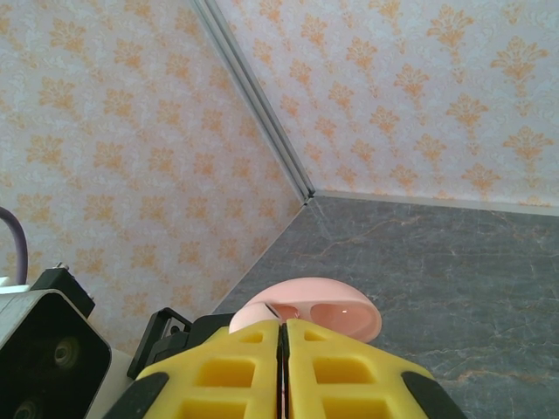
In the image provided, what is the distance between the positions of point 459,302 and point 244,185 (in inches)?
19.99

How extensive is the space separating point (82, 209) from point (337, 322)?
59.7cm

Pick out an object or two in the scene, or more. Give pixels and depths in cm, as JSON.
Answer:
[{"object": "open lid", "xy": [336, 310], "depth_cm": 11.2}]

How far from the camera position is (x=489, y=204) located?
1.869ft

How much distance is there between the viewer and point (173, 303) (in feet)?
2.323

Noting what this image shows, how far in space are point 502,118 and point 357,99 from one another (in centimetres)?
23.7

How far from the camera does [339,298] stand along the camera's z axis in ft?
0.362

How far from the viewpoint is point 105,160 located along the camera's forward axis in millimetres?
603

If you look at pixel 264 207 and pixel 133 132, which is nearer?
pixel 133 132

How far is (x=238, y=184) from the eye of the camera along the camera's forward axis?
787mm

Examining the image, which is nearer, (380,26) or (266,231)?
(380,26)

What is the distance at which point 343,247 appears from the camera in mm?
646

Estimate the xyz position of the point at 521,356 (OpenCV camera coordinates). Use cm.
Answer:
(26.1, 16.4, 37.1)

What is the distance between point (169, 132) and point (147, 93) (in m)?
0.080

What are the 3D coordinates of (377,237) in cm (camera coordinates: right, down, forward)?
(17.3, 5.7, 62.4)

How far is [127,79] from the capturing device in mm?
616

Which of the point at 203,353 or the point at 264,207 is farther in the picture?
the point at 264,207

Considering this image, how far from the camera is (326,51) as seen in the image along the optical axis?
60.0 cm
